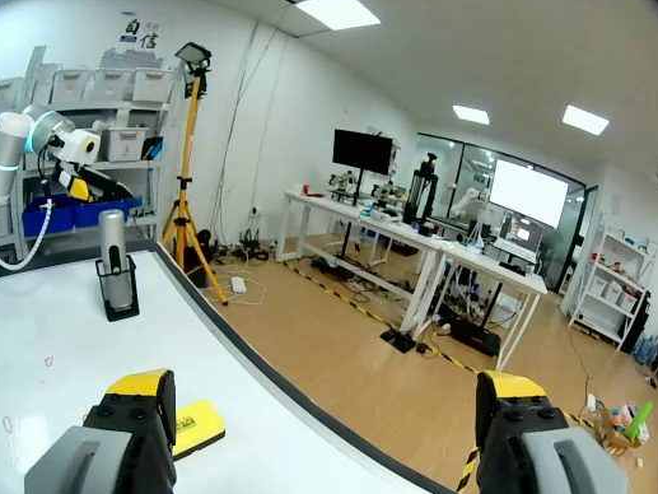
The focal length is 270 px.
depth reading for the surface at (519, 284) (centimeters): 132
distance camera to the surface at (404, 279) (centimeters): 308
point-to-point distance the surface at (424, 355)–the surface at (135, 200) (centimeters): 241
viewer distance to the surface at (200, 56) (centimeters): 126
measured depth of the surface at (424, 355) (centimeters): 171
